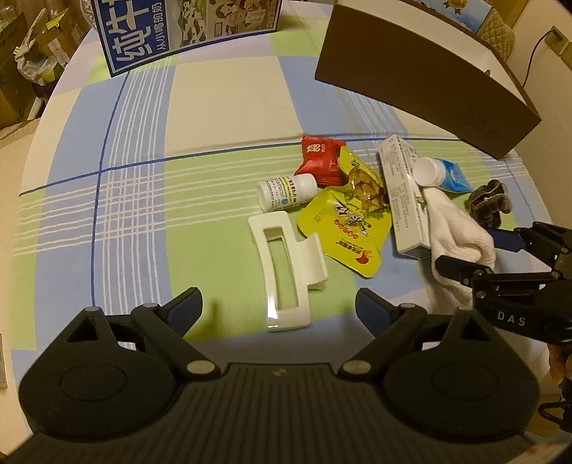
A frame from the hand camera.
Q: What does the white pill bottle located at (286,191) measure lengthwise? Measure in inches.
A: Maybe 2.0 inches.
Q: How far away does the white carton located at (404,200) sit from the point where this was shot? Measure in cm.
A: Somewhere near 22.5 centimetres.
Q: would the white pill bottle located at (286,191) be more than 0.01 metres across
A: Yes
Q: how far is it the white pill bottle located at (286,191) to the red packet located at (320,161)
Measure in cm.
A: It's about 5.1 centimetres.
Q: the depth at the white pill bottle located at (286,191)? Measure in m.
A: It's roughly 0.216 metres from the lens.
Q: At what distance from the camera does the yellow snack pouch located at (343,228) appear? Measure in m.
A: Roughly 0.231 metres from the viewpoint.
